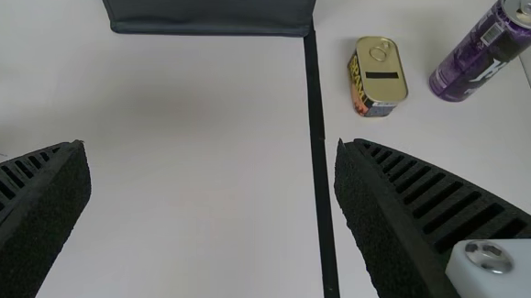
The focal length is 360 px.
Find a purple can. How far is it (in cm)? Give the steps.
Location: (480, 49)
Endpoints: (470, 31), (506, 64)
Size in the image = sqrt((506 - 470)^2 + (64 - 31)^2) = 49 px
Actual size: about 5.3 cm
Distance = focal length * actual size / size in the image = 360 * 5.3 / 49 = 38.9 cm
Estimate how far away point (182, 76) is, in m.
0.515
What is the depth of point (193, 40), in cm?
54.2
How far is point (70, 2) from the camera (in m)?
0.572
